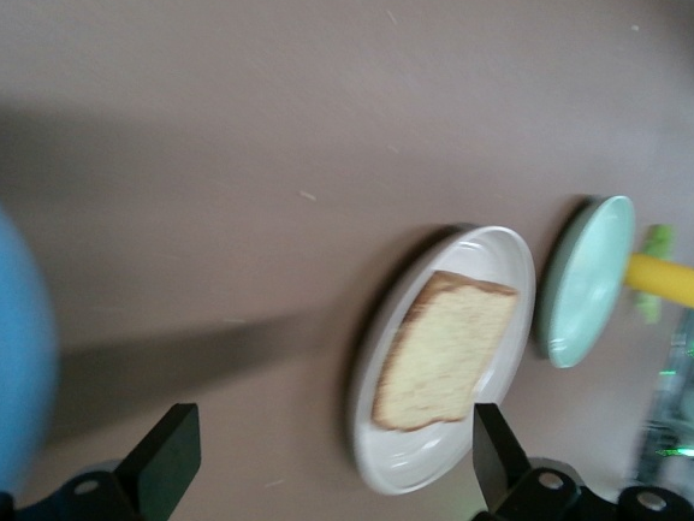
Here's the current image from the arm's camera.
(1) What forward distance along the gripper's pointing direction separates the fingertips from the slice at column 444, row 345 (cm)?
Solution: 14.8 cm
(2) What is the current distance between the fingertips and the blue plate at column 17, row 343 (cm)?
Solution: 10.1 cm
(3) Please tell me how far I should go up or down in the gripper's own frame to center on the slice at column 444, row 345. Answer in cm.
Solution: down by 2.4 cm
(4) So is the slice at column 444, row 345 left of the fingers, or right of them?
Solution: right
